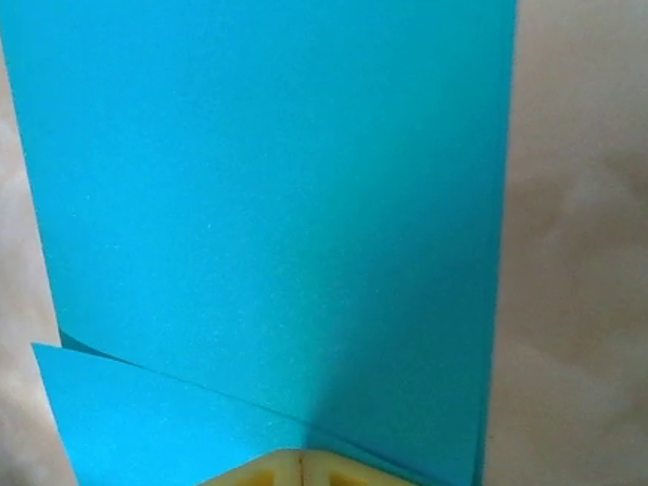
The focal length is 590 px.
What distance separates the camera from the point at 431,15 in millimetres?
64

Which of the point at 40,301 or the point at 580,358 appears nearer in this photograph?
the point at 580,358

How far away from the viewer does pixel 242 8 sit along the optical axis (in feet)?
0.261

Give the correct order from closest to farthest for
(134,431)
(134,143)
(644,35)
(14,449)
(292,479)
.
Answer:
(644,35) < (292,479) < (134,143) < (134,431) < (14,449)

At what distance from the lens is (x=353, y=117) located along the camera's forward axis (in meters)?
0.073

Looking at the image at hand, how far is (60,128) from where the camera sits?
114 mm

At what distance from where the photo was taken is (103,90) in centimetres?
10.2

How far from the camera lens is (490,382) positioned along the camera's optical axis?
0.231 ft

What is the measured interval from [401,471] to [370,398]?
11 millimetres

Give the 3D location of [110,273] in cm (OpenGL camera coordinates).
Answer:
(-4.3, -0.6, -11.5)

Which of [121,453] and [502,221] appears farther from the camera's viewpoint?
[121,453]

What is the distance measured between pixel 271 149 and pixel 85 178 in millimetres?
49

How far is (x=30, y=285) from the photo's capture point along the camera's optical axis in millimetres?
139

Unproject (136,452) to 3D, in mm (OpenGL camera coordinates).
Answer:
(-42, -46, -127)

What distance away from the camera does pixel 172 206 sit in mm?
99

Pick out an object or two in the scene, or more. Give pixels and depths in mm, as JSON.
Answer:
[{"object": "paper", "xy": [268, 164], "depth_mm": 84}]

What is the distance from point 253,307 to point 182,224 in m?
0.019

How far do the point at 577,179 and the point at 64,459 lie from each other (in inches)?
5.82
